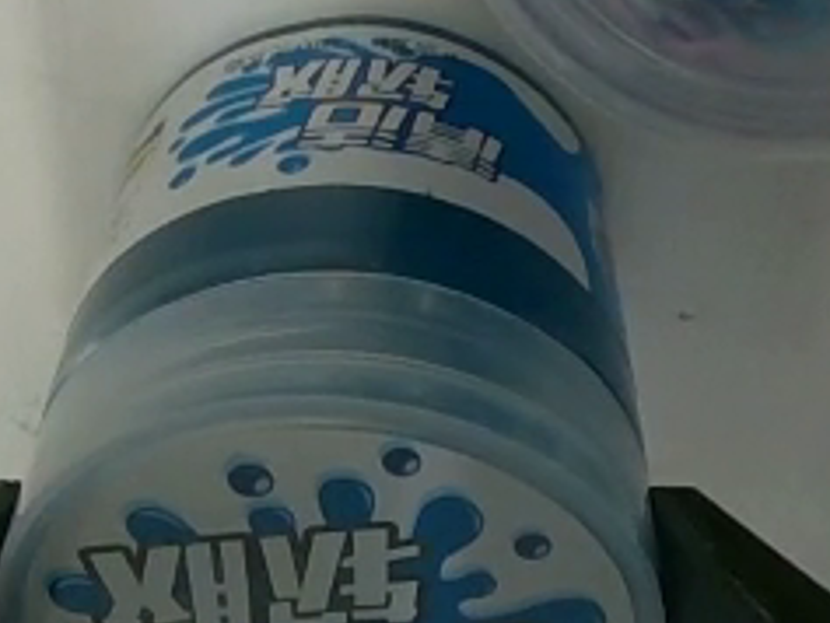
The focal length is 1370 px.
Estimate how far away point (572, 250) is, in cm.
14.5
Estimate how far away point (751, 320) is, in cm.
19.1
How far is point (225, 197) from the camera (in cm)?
13.7
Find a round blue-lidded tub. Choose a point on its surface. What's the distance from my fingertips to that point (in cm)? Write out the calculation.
Where the fingertips would meet: pixel (337, 512), depth ~ 14.9 cm
Round blue-lidded tub: pixel (327, 582), depth ~ 12.3 cm
Forward = object depth - fingertip depth = 12.3 - 14.9 = -2.6 cm
Right of the fingertips ~ 0.0 cm
Down from the fingertips ~ 0.3 cm
Distance = sqrt(forward**2 + right**2 + down**2) = sqrt((-2.6)**2 + 0.0**2 + 0.3**2) = 2.6 cm
